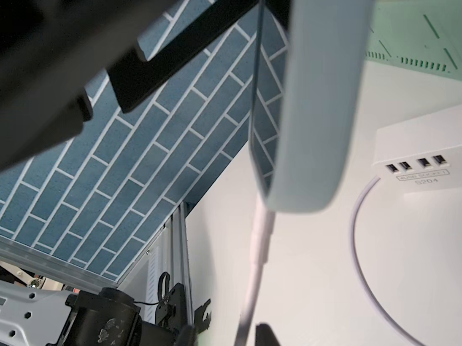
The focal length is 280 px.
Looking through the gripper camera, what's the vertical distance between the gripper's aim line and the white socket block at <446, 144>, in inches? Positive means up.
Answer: 0.8
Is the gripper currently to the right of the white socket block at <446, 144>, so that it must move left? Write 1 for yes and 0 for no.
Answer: 0
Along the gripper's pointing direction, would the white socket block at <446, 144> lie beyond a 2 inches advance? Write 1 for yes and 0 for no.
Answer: 1
